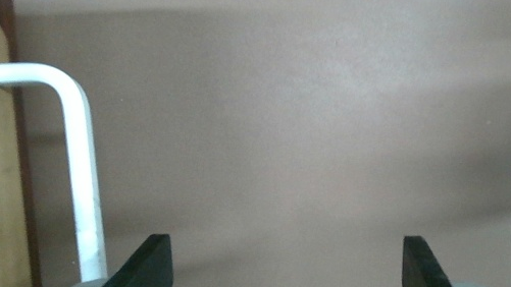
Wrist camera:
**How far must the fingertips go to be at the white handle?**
13.5 centimetres

